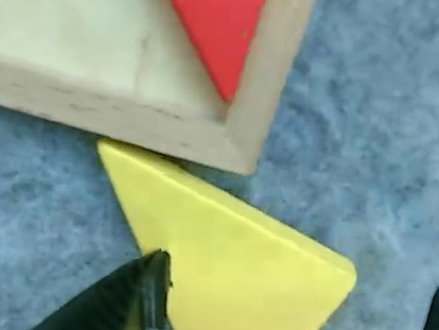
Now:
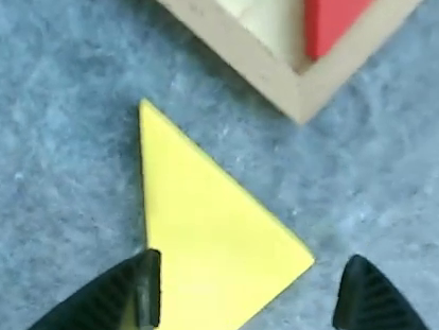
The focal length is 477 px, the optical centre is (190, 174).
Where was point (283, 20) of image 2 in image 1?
[181, 70]
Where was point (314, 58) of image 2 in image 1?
[227, 100]
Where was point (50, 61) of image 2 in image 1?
out of view
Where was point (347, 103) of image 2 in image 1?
[296, 121]
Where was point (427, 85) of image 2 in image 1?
[382, 63]
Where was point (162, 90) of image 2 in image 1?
[96, 189]
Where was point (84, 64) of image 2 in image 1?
[9, 196]
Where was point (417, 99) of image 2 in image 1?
[376, 83]
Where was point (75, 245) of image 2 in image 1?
out of view
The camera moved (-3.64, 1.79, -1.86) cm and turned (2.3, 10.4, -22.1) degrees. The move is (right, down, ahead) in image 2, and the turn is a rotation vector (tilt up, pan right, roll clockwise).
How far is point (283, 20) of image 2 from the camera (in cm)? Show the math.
Same point in image 1: (181, 70)
Lens distortion: small
Corrected for the turn = (181, 70) rotated by (-2.3, -10.4, 22.1) degrees = (132, 76)
Shift in x = 132 − 283 = -151 px
Pixels from centre = 132 − 190 = -58 px
Depth = (focal length × move right − pixels from centre × move ahead) / shift = (477 × (-3.64) − (-58) × (-1.86)) / (-151) = (-1736.28 − 107.88) / (-151) = -1844.16 / (-151) = 12.2 cm
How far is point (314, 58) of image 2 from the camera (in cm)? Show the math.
Same point in image 1: (227, 100)
Lens distortion: small
Corrected for the turn = (227, 100) rotated by (-2.3, -10.4, 22.1) degrees = (164, 122)
Shift in x = 164 − 314 = -150 px
Pixels from centre = 164 − 190 = -26 px
Depth = (focal length × move right − pixels from centre × move ahead) / shift = (477 × (-3.64) − (-26) × (-1.86)) / (-150) = (-1736.28 − 48.36) / (-150) = -1784.64 / (-150) = 11.9 cm
